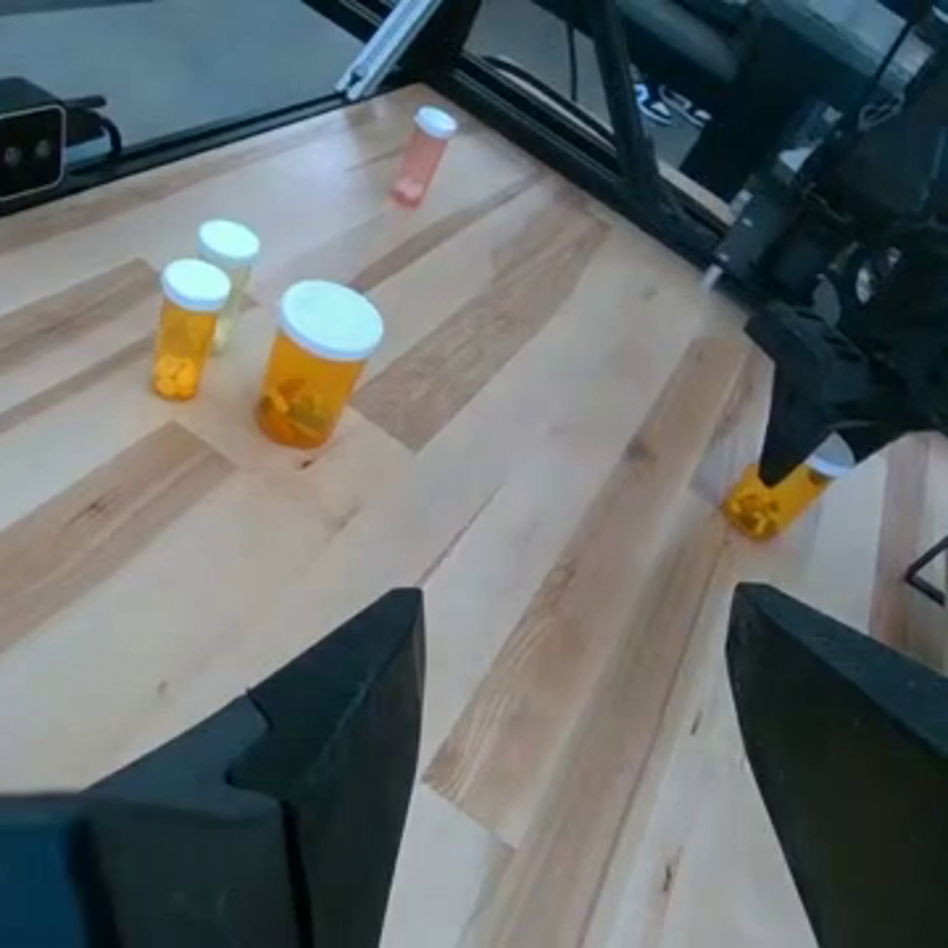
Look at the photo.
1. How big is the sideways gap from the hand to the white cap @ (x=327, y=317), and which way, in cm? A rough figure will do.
left by 9 centimetres
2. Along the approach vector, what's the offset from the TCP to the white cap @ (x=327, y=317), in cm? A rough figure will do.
27 centimetres
